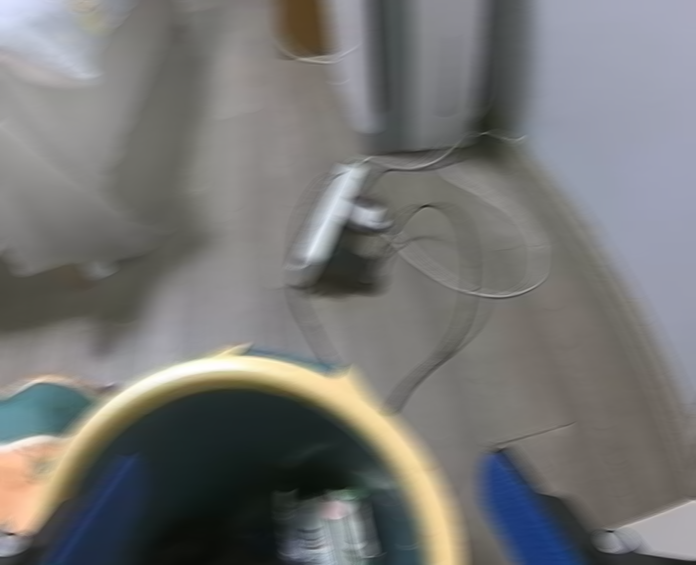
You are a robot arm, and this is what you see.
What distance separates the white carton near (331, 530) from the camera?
12.1 in
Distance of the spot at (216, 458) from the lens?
11.7 in
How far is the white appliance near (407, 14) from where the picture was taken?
24.3 in
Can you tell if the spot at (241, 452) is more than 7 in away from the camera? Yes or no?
Yes
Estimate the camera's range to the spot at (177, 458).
10.7 in
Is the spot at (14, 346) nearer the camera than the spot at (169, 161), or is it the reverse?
The spot at (14, 346)
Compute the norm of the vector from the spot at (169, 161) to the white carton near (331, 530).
33.6 in
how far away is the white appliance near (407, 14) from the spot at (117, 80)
25.3 in
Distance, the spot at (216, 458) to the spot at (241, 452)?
0.8 in
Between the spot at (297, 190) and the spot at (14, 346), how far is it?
23.9 in
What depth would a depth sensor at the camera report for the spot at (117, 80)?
31.2 in
